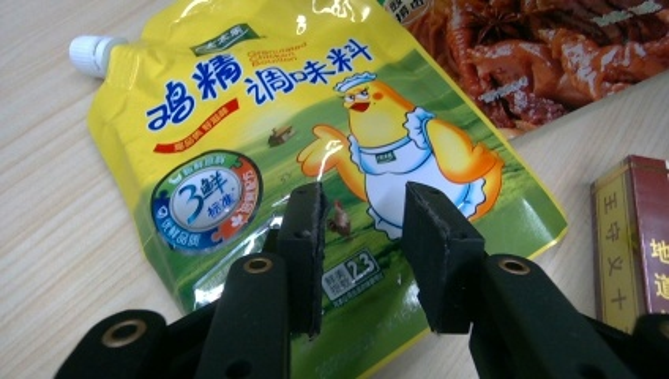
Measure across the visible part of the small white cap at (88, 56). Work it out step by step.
Real span ≈ 2.1 cm
Endpoints: (80, 71), (102, 34)
Span in the image = √((102 − 80)² + (71 − 34)²) = 43 px
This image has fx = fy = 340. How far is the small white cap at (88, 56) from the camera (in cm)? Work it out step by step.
Distance = focal length × real span ÷ span in the image = 340 × 2.1 ÷ 43 = 16.6 cm
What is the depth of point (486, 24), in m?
0.167
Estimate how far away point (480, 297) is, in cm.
7.0
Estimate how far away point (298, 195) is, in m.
0.092
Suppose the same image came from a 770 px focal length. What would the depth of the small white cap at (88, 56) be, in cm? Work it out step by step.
Distance = focal length × real span ÷ span in the image = 770 × 2.1 ÷ 43 = 37.6 cm
